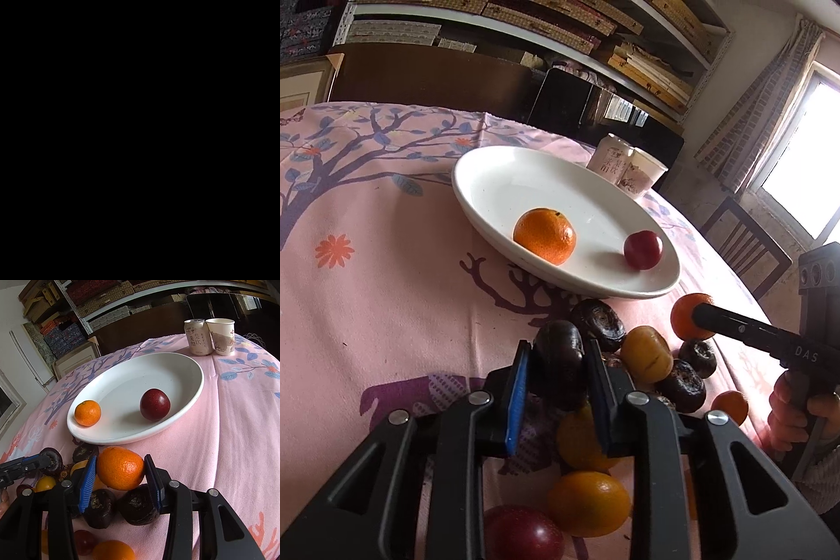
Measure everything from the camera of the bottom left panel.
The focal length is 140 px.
Operator: For my lab report, what is the width of the small orange at x=88, y=413?
Robot: 1.9 inches
Operator: For my lab report, what is the width of the red plum at x=155, y=404?
Robot: 1.6 inches
Operator: Estimate the real-world distance between the red plum at x=155, y=404 and the paper cup at x=221, y=336.
Robot: 9.7 inches
Operator: What distance is there between the white plate at x=198, y=378 and the small orange at x=88, y=413?
Robot: 7.1 inches
